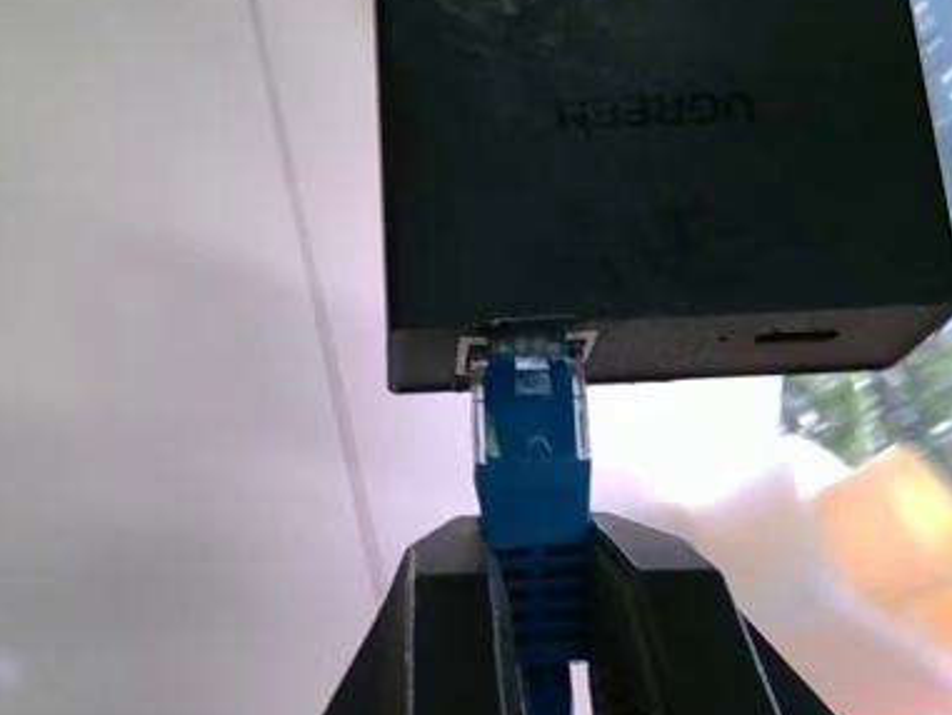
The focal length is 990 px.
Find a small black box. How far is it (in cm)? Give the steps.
Position in the image: (658, 138)
Edges: (382, 170), (933, 139)
Apparent size = √((933 − 382)² + (170 − 139)²) = 552 px
Real size ≈ 5.3 cm
Depth = focal length × real size / apparent size = 990 × 5.3 / 552 = 9.5 cm
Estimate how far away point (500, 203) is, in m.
0.095
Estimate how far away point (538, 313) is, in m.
0.093
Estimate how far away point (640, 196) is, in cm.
9.5
